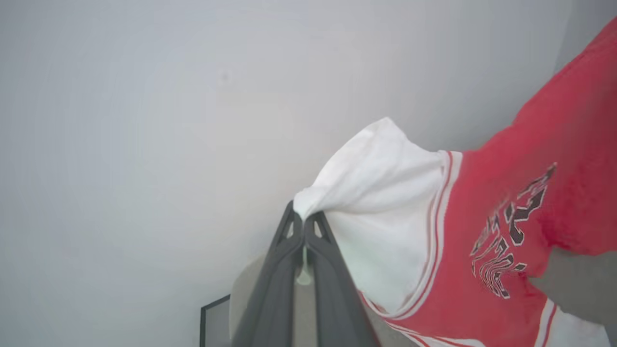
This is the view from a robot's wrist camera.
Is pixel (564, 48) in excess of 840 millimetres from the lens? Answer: No
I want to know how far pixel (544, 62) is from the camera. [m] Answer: Approximately 0.511 metres
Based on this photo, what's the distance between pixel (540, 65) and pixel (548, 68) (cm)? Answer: Approximately 3.2 centimetres
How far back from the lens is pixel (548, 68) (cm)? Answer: Approximately 52.3 centimetres
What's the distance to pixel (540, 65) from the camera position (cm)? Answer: Approximately 51.3 centimetres
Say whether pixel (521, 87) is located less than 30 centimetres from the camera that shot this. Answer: No
